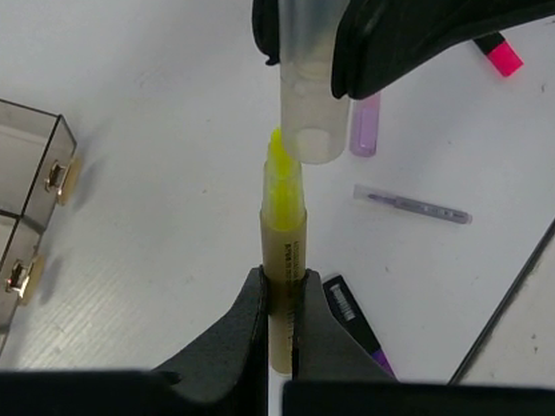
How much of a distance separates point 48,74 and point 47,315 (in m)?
0.202

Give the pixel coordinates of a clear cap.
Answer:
(318,35)

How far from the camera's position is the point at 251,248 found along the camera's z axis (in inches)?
18.03

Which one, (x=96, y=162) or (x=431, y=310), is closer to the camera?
(x=96, y=162)

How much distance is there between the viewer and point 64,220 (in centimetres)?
43.4

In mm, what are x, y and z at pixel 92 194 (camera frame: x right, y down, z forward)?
(-152, -11, 442)

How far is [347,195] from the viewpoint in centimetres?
48.3

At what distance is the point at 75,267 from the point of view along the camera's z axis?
42.8cm

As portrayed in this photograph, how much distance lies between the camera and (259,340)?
9.5 cm

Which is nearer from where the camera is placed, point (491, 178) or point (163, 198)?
point (163, 198)

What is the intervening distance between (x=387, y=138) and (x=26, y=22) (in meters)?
0.337

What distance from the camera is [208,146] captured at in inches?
18.44

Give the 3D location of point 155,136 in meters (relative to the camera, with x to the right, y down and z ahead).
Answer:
(-0.105, -0.062, 0.461)

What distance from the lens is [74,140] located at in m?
0.436

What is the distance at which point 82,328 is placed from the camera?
420 mm

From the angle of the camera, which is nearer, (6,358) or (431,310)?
(6,358)

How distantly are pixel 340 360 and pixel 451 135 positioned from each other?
474 mm

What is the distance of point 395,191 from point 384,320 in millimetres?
122

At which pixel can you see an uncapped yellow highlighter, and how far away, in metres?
[280, 244], 0.122 metres
